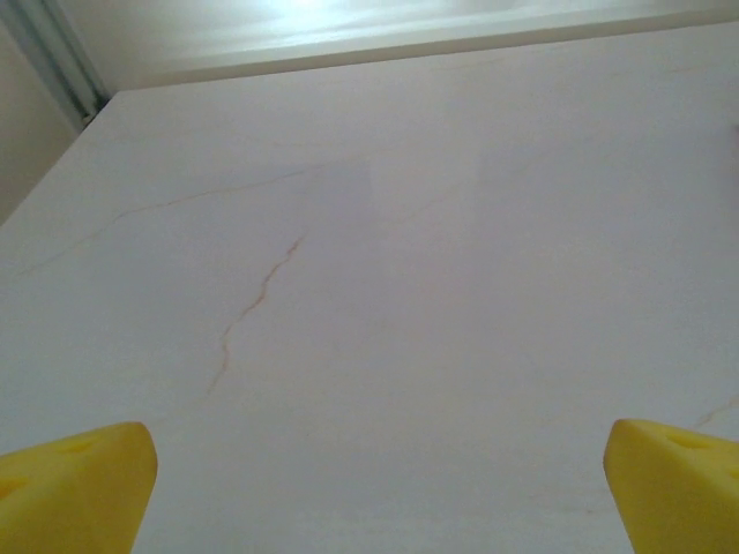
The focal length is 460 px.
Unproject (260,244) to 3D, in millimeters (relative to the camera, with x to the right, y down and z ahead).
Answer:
(-63, -18, 259)

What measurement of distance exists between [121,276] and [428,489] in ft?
0.663

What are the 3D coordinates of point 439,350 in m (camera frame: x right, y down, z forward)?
(0.030, 0.032, 0.197)

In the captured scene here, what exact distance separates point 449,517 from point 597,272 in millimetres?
131

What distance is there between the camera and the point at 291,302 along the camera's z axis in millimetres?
226

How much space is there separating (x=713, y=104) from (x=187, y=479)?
0.373 meters

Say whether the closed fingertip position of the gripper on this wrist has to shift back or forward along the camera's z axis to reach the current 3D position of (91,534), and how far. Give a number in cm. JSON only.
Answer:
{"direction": "back", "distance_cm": 1.8}

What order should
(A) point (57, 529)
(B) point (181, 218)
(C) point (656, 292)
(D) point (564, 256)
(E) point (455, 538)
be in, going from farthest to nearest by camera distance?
(B) point (181, 218)
(D) point (564, 256)
(C) point (656, 292)
(E) point (455, 538)
(A) point (57, 529)

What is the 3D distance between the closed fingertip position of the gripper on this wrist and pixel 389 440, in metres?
0.084

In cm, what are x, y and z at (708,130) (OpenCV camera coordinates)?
(20.9, -9.0, 27.7)

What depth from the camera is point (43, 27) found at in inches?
15.62

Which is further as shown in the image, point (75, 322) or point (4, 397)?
point (75, 322)

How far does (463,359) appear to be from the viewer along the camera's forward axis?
0.192 meters

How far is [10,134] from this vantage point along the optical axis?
37.2cm

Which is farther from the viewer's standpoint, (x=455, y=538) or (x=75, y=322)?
(x=75, y=322)

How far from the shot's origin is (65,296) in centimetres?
25.1

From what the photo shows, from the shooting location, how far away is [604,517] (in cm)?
14.6

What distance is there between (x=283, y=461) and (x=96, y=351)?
0.117 metres

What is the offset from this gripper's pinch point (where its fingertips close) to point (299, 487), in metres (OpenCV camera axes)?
(-0.027, 0.042, 0.071)

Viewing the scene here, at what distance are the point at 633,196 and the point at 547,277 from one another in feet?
0.261

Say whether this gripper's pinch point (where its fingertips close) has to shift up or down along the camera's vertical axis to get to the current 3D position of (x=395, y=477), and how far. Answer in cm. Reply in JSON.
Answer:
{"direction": "down", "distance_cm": 3.8}

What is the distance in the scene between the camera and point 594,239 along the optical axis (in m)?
0.228

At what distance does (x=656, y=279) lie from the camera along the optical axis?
20.7 cm

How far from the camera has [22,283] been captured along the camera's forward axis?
0.862 feet

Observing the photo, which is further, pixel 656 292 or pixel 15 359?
pixel 15 359

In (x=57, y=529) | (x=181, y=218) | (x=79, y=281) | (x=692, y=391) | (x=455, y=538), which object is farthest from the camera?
(x=181, y=218)

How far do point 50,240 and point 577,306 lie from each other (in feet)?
1.025
